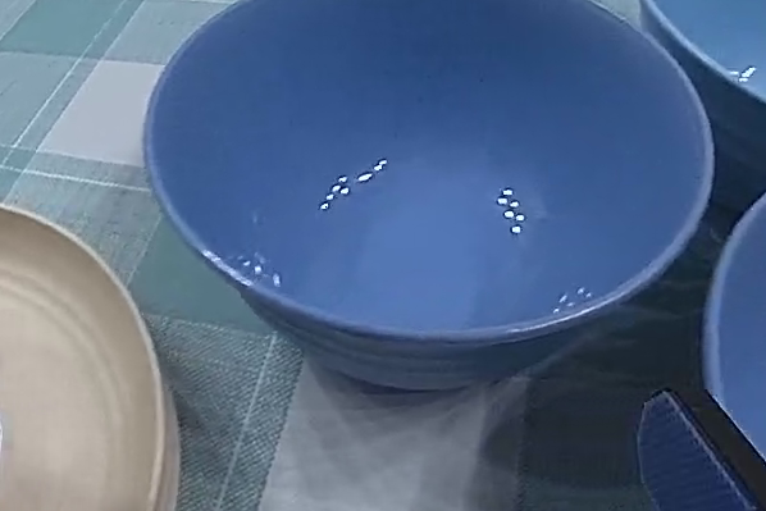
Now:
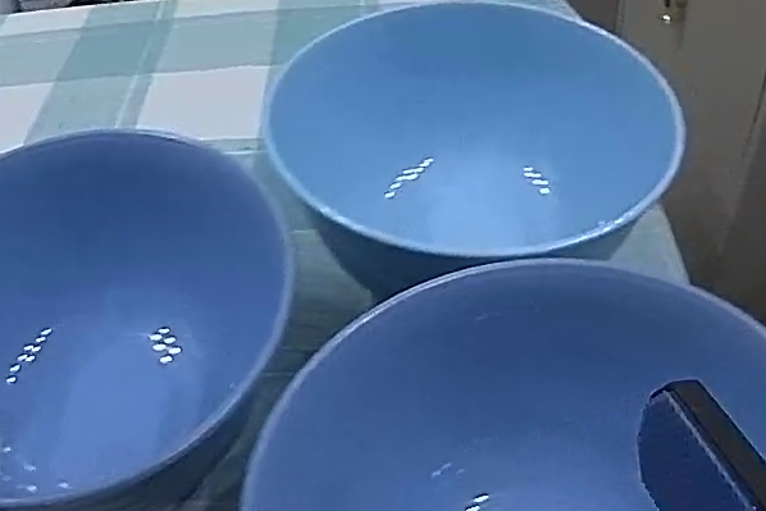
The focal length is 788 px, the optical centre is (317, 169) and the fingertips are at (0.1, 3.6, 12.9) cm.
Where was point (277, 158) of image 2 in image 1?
[663, 17]
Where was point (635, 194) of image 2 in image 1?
out of view
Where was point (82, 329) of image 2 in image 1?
[407, 174]
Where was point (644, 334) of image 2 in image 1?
out of view
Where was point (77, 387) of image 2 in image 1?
[392, 234]
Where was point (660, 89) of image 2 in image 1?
out of view
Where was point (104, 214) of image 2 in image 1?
[446, 49]
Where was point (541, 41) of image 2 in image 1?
out of view
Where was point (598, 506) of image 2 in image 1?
out of view
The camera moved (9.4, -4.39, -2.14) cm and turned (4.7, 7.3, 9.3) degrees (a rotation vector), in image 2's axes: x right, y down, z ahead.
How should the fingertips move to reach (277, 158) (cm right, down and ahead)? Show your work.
Match in image 1: (663, 17)
Lens distortion: too large to triangulate
Estimated depth ≈ 29.1 cm
Right of the camera = (x - centre x) × depth / focal length = (277 - 317) × 29.1 / 788 = -1.5 cm
Down from the camera = (y - centre y) × depth / focal length = (158 - 169) × 29.1 / 788 = -0.4 cm
From the fingertips = (right, down, depth) - fingertips = (-1.5, -0.4, 29.1) - (0.1, 3.6, 12.9) = (-1.6, -4.0, 16.2) cm
Between the fingers? no
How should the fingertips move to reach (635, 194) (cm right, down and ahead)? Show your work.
Match in image 1: out of view, so can't triangulate
Estimated depth ≈ 29.1 cm
Right of the camera ≈ 12.5 cm
Down from the camera ≈ 1.0 cm
From the fingertips = (right, down, depth) - fingertips = (12.5, 1.0, 29.1) - (0.1, 3.6, 12.9) = (12.4, -2.6, 16.2) cm
Between the fingers? no
